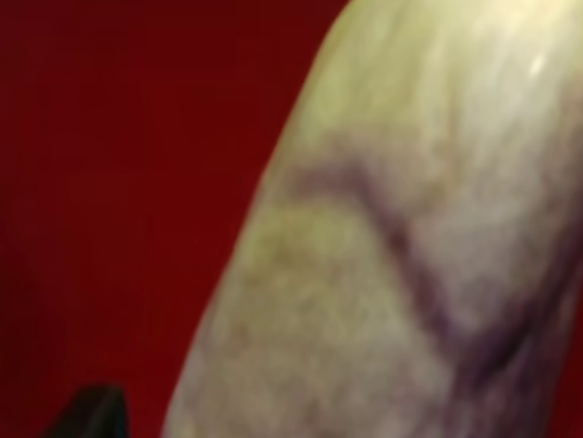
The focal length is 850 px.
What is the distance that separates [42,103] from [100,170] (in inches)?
1.79

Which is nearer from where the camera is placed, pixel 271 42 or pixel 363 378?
pixel 363 378

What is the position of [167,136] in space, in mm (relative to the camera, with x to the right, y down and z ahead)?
(-57, -38, 394)

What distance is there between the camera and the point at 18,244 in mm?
406

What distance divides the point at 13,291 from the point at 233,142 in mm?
129

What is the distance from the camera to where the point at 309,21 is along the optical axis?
1.259 feet

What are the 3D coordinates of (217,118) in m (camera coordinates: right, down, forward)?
(-0.034, -0.046, 0.389)

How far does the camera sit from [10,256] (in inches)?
16.02

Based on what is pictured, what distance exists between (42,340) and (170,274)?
71mm

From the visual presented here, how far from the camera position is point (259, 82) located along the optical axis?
386mm

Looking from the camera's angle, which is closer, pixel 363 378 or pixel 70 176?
pixel 363 378

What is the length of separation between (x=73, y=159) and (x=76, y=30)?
0.204ft

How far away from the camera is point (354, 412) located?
7.5cm

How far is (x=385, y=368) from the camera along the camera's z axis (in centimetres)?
7.4

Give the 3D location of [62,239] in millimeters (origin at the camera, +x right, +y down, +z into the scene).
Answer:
(-109, 10, 401)

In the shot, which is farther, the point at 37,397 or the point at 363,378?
the point at 37,397

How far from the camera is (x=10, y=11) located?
0.418m

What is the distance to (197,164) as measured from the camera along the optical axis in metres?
0.389

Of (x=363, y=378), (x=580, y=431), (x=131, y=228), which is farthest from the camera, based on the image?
(x=131, y=228)

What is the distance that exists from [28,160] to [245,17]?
12.4cm

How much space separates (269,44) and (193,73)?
37mm

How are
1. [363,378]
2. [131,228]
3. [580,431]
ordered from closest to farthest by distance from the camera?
[363,378] → [580,431] → [131,228]

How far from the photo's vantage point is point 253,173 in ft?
1.256
